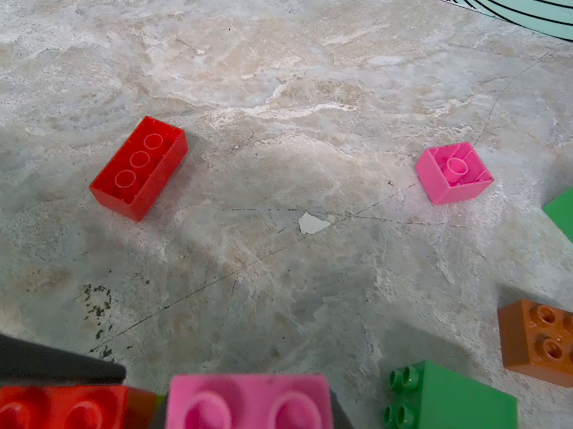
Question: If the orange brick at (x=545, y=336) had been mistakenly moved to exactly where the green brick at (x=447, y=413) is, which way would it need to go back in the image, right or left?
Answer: right

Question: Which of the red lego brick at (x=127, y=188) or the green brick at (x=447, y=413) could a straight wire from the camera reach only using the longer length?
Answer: the red lego brick

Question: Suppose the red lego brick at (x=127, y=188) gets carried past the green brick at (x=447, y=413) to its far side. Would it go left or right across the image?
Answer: right

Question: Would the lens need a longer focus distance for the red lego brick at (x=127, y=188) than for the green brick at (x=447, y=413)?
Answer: yes

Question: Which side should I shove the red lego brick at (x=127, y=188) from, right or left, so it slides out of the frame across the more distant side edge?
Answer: left

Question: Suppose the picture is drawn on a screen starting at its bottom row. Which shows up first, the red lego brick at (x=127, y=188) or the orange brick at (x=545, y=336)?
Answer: the orange brick

